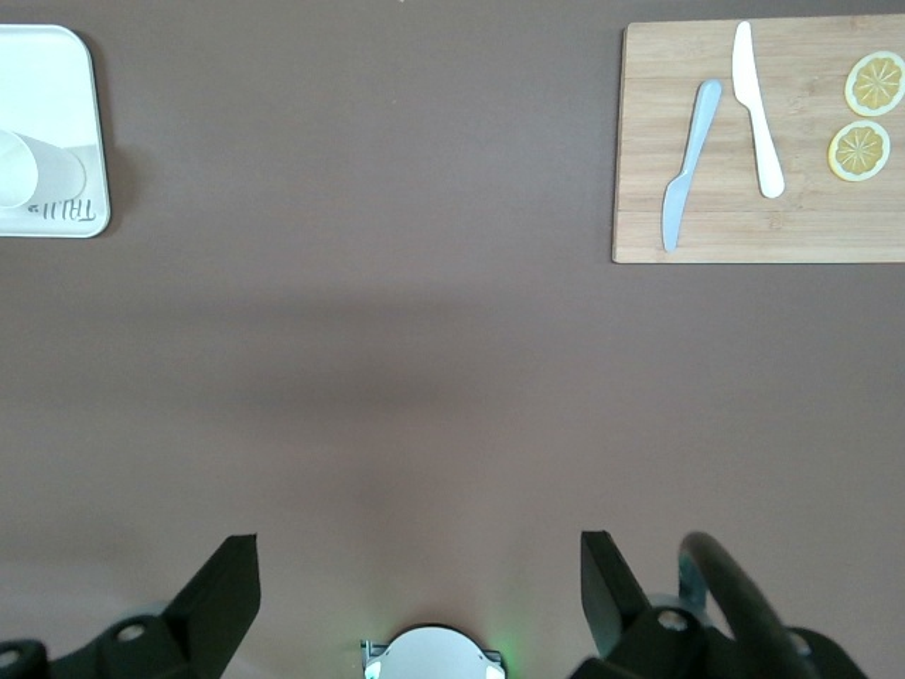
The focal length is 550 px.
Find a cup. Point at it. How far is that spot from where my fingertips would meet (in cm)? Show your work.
Where the fingertips would meet: at (419, 541), depth ~ 16.4 cm
Cup: at (38, 173), depth ~ 54.3 cm
Forward = object depth - fingertip depth = 54.3 - 16.4 = 37.9 cm
Right of the fingertips ~ -40.7 cm
Down from the fingertips ~ -22.9 cm
Total distance = sqrt(forward**2 + right**2 + down**2) = sqrt(37.9**2 + (-40.7)**2 + (-22.9)**2) = 60.1 cm
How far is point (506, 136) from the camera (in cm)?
58.2
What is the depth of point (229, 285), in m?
0.64
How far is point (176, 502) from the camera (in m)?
0.70
